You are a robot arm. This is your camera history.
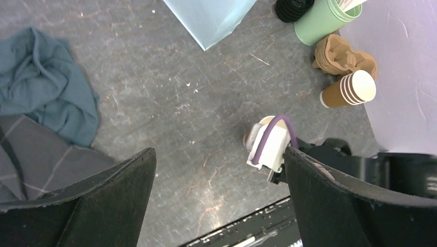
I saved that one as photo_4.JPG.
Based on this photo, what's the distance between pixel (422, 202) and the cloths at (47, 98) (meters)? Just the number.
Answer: 0.495
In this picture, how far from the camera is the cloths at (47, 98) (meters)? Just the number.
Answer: 0.389
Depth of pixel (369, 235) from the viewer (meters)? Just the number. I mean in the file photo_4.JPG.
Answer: 0.064
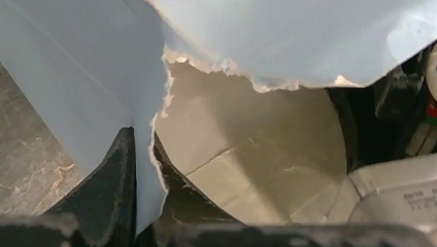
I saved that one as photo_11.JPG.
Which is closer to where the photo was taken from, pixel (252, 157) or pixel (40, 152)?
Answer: pixel (252, 157)
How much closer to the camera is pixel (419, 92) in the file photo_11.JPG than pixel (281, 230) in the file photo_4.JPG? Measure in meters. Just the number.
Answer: 0.402
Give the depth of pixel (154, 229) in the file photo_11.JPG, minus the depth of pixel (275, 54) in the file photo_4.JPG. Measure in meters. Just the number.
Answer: -0.598
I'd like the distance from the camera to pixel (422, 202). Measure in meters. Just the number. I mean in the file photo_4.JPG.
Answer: 0.060
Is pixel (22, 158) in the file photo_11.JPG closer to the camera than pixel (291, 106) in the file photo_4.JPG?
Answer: Yes
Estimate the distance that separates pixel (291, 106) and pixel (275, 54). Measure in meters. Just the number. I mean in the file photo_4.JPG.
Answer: 0.167
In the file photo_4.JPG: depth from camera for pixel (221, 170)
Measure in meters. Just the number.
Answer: 0.545
